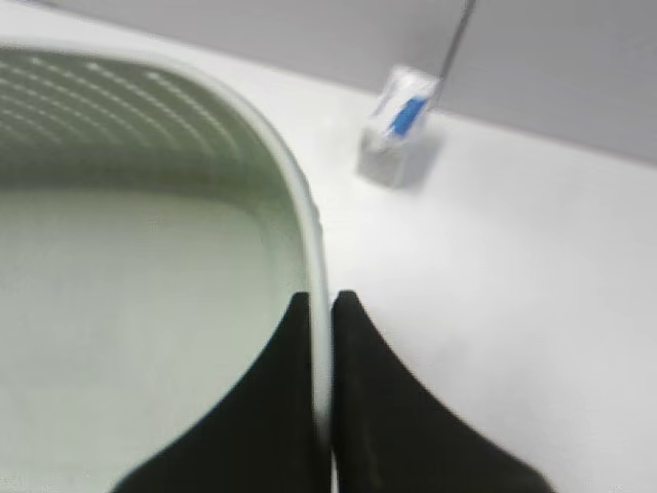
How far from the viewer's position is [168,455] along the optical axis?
0.062 metres

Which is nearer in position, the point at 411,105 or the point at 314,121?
the point at 411,105

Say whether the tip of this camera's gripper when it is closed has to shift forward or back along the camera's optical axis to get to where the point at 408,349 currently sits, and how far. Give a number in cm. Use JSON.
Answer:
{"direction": "forward", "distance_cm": 29.6}

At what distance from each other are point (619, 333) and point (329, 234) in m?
0.254

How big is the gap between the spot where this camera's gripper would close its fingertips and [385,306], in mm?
313

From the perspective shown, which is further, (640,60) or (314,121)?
(314,121)

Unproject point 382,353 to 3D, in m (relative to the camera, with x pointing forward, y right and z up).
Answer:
(0.089, 0.009, -0.022)

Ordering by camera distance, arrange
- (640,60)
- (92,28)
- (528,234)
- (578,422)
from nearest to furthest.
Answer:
(640,60) → (578,422) → (528,234) → (92,28)

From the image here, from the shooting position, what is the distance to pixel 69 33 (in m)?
0.517

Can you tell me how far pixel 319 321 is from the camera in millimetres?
102

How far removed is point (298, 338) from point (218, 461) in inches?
1.40

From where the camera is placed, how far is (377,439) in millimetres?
65

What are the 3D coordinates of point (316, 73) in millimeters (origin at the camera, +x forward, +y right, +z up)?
(489, -14, 149)

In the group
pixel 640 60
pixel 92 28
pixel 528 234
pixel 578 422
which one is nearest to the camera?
pixel 640 60

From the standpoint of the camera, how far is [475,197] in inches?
18.05

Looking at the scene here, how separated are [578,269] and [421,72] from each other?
0.217m

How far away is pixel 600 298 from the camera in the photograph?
0.428 m

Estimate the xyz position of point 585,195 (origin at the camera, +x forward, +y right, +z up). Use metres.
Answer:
(0.459, 0.230, 0.029)

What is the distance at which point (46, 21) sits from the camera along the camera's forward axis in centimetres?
52.1

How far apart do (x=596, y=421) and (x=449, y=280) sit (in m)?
0.154

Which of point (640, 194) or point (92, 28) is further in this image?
point (92, 28)

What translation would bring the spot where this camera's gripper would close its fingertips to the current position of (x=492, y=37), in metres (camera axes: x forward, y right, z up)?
(0.253, 0.120, 0.166)

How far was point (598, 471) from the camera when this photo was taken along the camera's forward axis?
386mm

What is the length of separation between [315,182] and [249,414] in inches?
15.67

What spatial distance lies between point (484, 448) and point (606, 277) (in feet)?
1.410

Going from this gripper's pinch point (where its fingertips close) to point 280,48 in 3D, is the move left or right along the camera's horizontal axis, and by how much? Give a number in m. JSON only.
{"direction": "left", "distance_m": 0.045}

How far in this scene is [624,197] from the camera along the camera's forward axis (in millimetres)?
458
